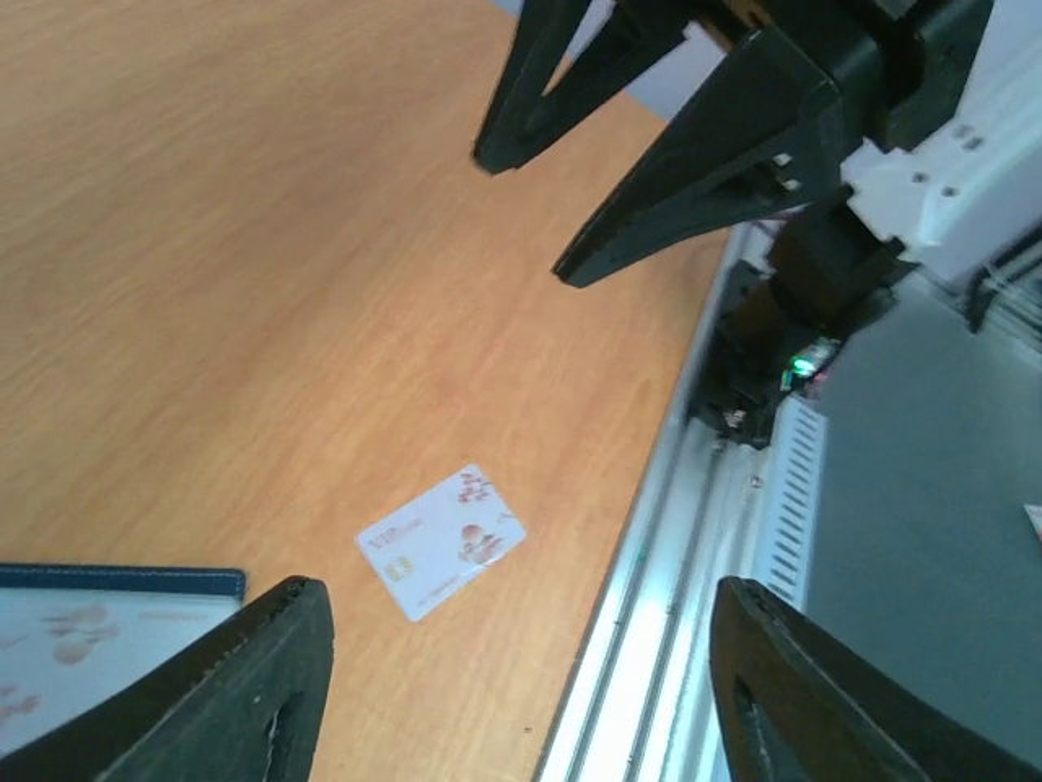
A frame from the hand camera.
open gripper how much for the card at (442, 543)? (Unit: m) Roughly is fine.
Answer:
0.05 metres
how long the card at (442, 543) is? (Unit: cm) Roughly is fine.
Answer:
8 centimetres
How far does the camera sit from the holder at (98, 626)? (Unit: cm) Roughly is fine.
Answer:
26 centimetres
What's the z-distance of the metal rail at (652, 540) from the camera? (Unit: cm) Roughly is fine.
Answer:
40 centimetres
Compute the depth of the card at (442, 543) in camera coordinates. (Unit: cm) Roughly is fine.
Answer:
35 centimetres
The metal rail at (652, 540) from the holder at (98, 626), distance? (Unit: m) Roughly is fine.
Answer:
0.29 metres
